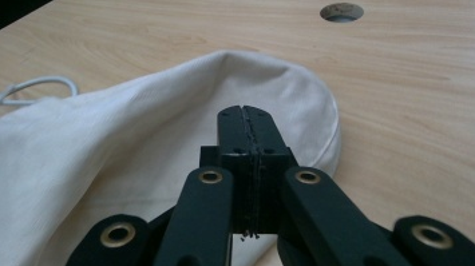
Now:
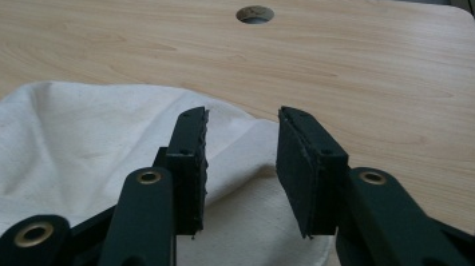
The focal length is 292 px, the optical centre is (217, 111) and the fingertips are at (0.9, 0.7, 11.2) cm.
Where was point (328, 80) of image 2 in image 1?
[439, 84]
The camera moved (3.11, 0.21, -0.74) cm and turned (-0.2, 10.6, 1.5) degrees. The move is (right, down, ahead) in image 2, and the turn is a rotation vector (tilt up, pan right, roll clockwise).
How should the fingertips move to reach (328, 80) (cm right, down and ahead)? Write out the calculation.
Same point in image 1: (439, 84)
Lens distortion: small
Without the rotation = (439, 84) rotated by (0.2, -10.6, -1.5) degrees = (363, 81)
Shift in x = 363 - 328 = 35 px
Pixels from centre = 363 - 217 = 146 px
Depth = (focal length * move right - pixels from centre * move ahead) / shift = (292 * 3.11 - 146 * (-0.74)) / 35 = (908.12 - (-108.04)) / 35 = 1016.16 / 35 = 29.0 cm
Right of the camera = (x - centre x) * depth / focal length = (328 - 217) * 29.0 / 292 = 11.0 cm
Down from the camera = (y - centre y) * depth / focal length = (80 - 111) * 29.0 / 292 = -3.1 cm
From the fingertips = (right, down, depth) - fingertips = (11.0, -3.1, 29.0) - (0.9, 0.7, 11.2) = (10.1, -3.8, 17.8) cm
Between the fingers? no
